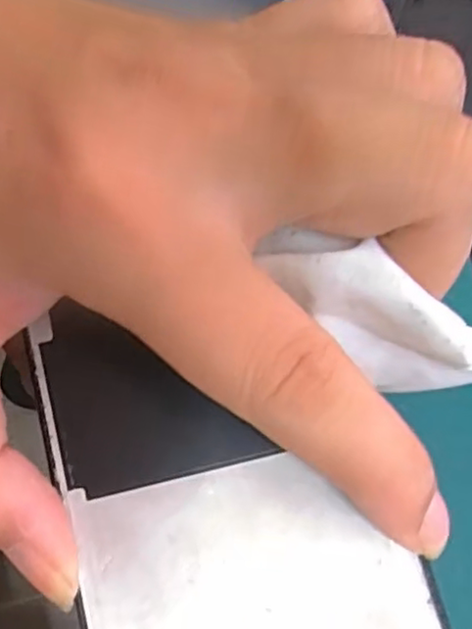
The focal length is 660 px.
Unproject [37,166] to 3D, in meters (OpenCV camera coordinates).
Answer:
(-0.035, -0.026, 0.112)

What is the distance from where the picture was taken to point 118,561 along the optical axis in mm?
137

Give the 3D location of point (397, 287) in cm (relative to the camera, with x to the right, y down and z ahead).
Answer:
(2.7, -0.5, 11.9)

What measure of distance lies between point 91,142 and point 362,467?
7.6 centimetres

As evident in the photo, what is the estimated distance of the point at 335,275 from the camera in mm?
122

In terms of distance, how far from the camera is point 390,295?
11.9 centimetres

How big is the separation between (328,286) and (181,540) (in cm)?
6.3

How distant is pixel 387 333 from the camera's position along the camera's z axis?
0.13 metres

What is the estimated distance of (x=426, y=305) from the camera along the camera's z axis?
0.390ft

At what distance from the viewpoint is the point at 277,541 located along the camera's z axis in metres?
0.14

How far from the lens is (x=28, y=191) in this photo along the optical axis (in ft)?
0.37

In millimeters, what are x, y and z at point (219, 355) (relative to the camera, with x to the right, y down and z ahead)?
(-3, 7, 116)

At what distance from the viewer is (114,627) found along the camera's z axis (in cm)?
13.4

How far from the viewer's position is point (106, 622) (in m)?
0.13
